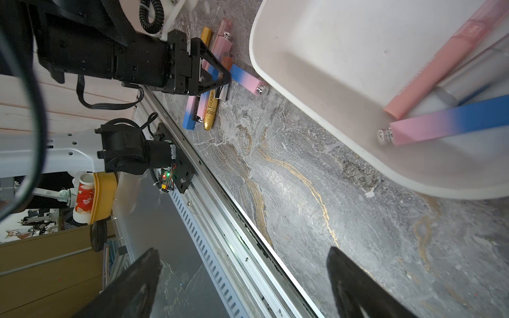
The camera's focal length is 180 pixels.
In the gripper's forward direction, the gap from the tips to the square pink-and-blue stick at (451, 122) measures 7.4cm.
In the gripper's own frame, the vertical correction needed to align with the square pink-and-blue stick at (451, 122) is 4.8cm up.
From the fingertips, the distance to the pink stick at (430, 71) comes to 19.9cm.
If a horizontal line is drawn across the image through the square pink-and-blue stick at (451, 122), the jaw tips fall below it.
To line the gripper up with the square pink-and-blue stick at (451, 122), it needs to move 15.9cm to the right.
